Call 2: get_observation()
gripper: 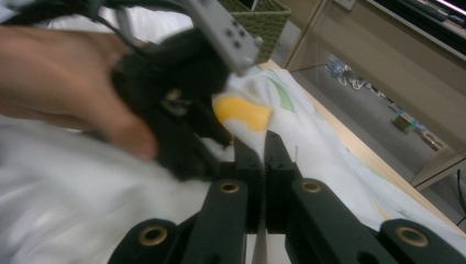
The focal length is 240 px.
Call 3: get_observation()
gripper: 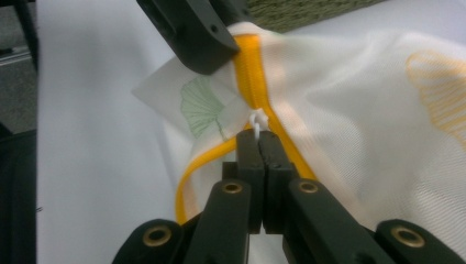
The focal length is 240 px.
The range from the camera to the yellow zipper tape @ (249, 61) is 11 cm.
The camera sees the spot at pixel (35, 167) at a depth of 18 cm.
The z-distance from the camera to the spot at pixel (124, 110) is 20 cm.
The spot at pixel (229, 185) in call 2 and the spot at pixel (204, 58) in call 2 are 8 cm apart.
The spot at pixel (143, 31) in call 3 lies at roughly 25 cm from the camera.
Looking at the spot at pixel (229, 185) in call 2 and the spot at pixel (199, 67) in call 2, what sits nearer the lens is the spot at pixel (229, 185) in call 2.
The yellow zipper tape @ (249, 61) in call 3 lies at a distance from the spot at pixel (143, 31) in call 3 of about 18 cm.
